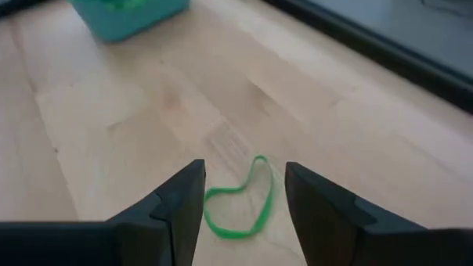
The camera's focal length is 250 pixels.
[INFO] the teal basket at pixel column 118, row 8 left/right of gripper: left
[INFO] forward fingertip travel left to the teal basket: 222 mm
[INFO] vertical error from the tool axis to the teal basket, wrist view: up by 80 mm
